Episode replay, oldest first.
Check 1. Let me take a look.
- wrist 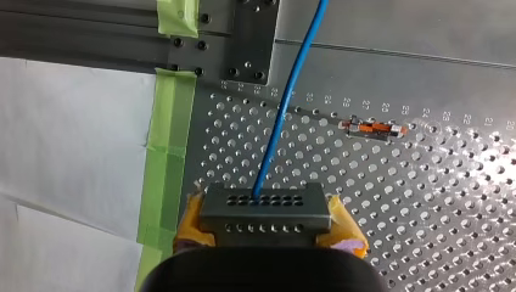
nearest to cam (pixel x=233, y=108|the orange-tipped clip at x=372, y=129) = The orange-tipped clip at x=372, y=129
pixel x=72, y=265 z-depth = 490 mm
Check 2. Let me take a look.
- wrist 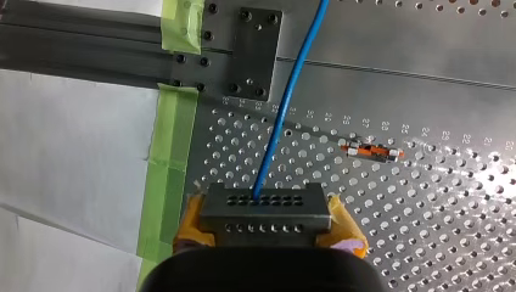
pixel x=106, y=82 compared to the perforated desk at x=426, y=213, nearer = The perforated desk at x=426, y=213
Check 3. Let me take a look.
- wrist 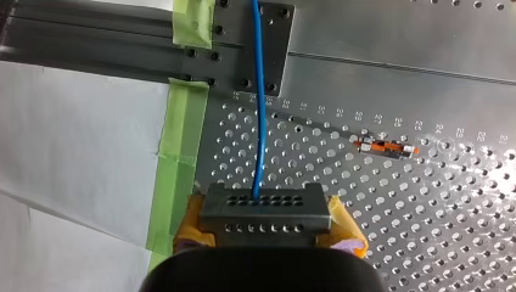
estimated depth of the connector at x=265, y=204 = 122 mm
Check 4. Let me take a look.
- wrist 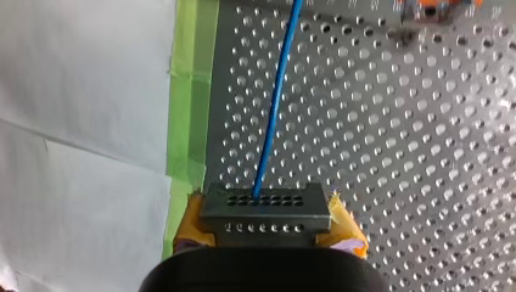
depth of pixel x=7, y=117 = 516 mm
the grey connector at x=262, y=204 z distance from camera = 120 mm
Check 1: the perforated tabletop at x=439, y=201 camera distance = 383 mm
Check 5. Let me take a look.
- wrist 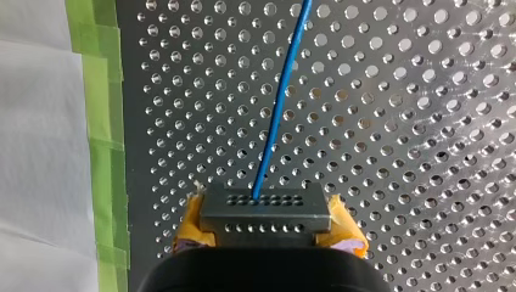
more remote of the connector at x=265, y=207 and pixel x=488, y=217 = Pixel x=488, y=217
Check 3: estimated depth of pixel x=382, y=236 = 395 mm
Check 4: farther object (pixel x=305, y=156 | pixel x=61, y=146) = Pixel x=61, y=146
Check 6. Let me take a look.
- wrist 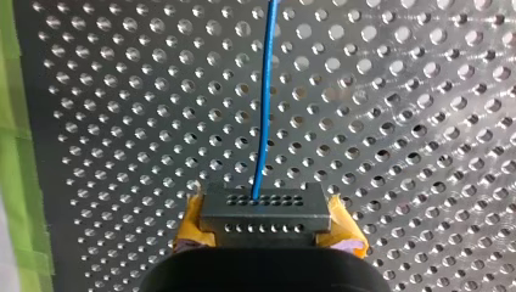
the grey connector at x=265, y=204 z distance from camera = 122 mm
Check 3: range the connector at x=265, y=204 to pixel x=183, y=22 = 363 mm
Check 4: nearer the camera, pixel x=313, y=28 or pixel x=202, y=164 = Pixel x=313, y=28
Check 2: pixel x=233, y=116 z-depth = 425 mm
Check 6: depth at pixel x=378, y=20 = 223 mm
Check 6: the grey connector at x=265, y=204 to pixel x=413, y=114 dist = 160 mm
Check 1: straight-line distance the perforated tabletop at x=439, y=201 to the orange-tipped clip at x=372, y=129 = 187 mm
